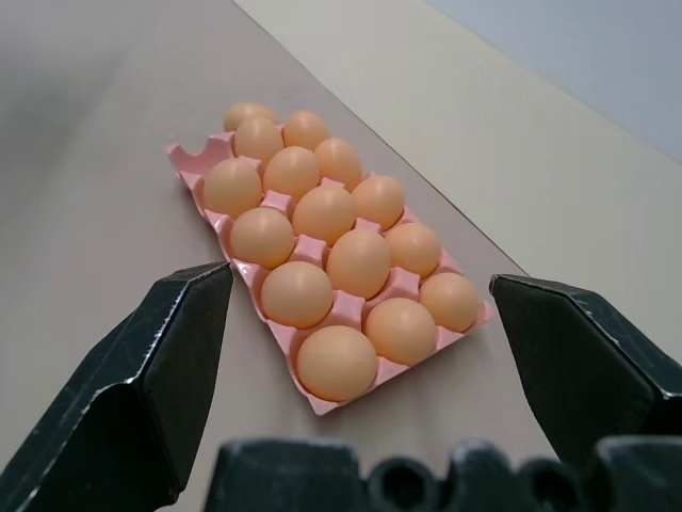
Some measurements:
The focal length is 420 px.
distance from camera to the point at [386, 264]? Use inches.
Estimated at 10.2 in.

Order the point at [327, 363] and the point at [588, 385] by distance to the camera: which is closest?
Looks like the point at [588, 385].

distance from camera to the point at [346, 347]? Use inches.
8.4 in.

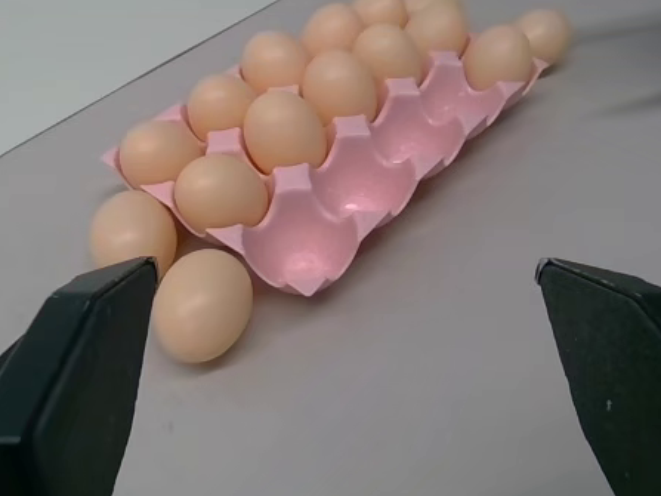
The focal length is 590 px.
distance from camera to the point at [371, 262]? Use inches.
Estimated at 10.8 in.

Order the point at [503, 85] and the point at [596, 86] by distance to the camera: which is closest?
Looks like the point at [503, 85].

distance from camera to the point at [296, 256]? Use inches.
10.2 in.

